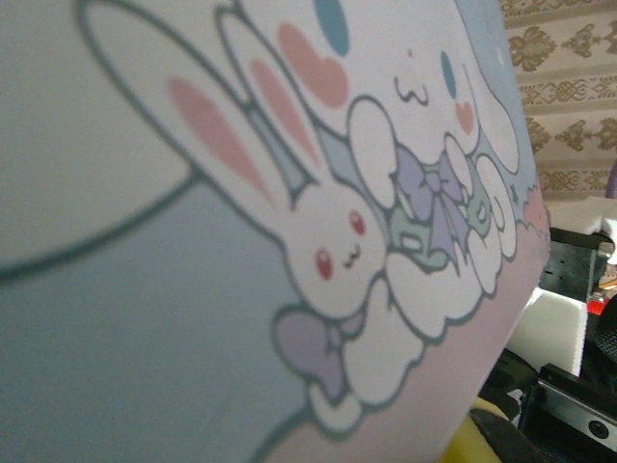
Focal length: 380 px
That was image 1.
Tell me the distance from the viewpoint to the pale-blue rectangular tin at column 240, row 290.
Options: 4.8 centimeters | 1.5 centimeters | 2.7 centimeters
4.8 centimeters
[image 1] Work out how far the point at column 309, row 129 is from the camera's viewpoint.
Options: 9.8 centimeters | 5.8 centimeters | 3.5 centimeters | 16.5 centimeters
5.8 centimeters
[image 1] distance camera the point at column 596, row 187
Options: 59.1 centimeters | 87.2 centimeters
59.1 centimeters
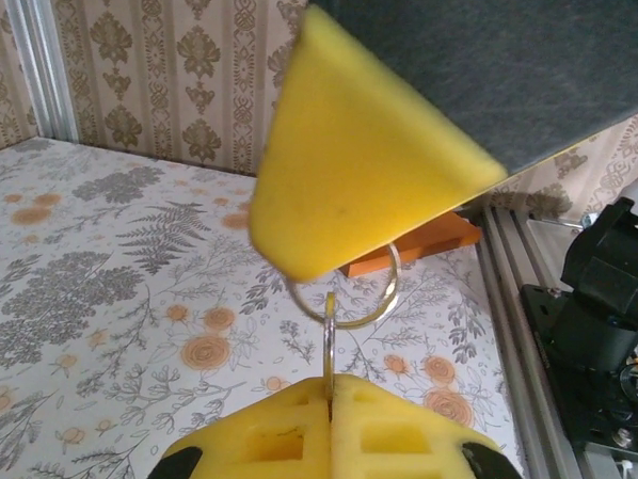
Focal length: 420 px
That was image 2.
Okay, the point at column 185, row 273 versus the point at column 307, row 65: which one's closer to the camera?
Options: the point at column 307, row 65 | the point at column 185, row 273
the point at column 307, row 65
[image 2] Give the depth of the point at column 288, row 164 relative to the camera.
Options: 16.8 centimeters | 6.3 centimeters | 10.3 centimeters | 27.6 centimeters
6.3 centimeters
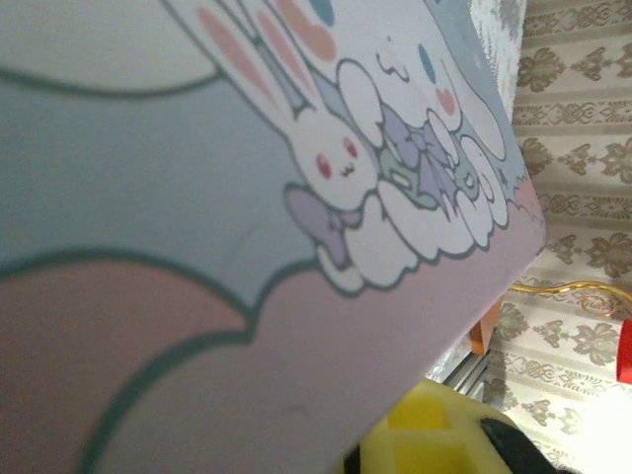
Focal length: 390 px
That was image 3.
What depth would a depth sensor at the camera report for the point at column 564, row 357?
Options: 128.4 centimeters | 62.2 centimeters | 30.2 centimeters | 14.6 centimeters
62.2 centimeters
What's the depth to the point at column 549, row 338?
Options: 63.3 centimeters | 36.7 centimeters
63.3 centimeters
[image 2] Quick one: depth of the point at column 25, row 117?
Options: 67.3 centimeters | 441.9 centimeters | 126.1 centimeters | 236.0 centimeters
67.3 centimeters
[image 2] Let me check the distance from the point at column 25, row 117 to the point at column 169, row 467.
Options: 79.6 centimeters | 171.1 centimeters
79.6 centimeters
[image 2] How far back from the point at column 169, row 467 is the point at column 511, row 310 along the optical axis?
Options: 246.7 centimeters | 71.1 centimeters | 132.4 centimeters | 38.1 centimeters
38.1 centimeters
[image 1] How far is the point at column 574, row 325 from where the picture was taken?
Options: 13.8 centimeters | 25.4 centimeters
13.8 centimeters
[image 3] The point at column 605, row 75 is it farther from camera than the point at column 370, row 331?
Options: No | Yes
Yes
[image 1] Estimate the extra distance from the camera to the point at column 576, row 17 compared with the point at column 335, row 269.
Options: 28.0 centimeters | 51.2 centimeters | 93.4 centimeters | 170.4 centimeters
51.2 centimeters
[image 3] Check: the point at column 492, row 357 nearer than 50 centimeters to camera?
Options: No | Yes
No
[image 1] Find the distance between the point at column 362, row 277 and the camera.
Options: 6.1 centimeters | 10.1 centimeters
6.1 centimeters
